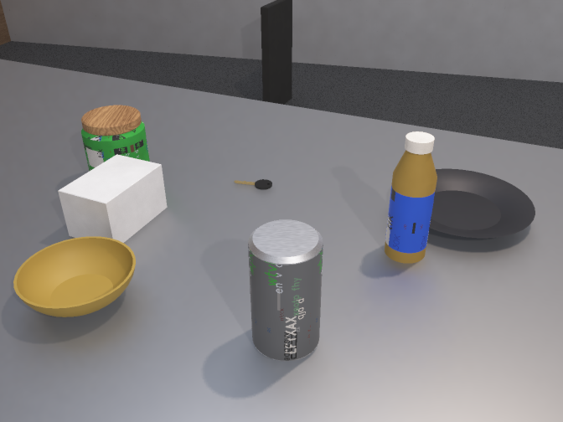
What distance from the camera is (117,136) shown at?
2.477 feet

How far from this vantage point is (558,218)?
2.411 feet

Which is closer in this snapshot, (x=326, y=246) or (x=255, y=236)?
(x=255, y=236)

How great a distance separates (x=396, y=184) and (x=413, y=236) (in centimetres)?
6.6

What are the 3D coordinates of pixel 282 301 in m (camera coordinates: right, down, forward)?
(0.001, 0.079, 0.482)

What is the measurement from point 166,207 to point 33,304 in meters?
0.255

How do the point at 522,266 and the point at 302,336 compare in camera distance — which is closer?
the point at 302,336

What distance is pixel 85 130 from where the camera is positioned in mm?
759

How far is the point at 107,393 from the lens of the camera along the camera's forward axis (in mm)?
495

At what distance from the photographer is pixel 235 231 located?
714mm

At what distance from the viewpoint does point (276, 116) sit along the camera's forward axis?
1.042 m

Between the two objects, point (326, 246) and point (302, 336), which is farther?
point (326, 246)

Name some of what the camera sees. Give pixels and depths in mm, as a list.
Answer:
- bottle [411, 200]: 610 mm
- bowl [75, 275]: 631 mm
- key [258, 183]: 815 mm
- can [286, 288]: 474 mm

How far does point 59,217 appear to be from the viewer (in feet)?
2.447

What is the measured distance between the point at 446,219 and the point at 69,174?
559 millimetres

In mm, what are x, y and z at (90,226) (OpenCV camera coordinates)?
(-234, 19, 678)

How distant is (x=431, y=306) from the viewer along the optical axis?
591 millimetres

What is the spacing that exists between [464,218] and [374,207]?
11.8 cm
